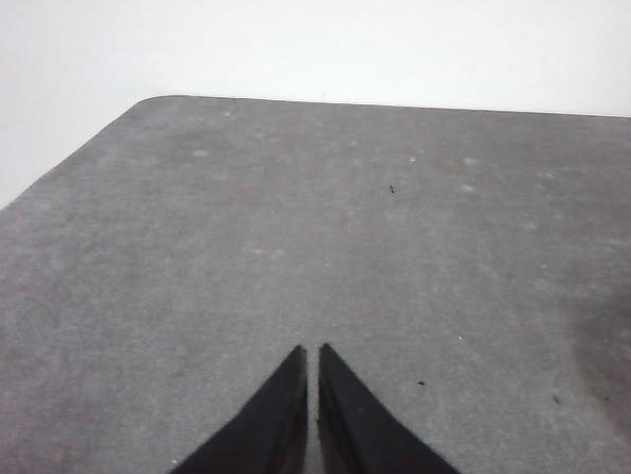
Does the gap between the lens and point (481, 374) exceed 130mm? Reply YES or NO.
YES
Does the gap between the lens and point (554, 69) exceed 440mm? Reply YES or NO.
YES
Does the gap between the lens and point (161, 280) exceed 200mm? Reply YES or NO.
YES
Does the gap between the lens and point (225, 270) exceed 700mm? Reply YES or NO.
NO
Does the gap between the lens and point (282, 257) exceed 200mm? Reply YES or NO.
YES
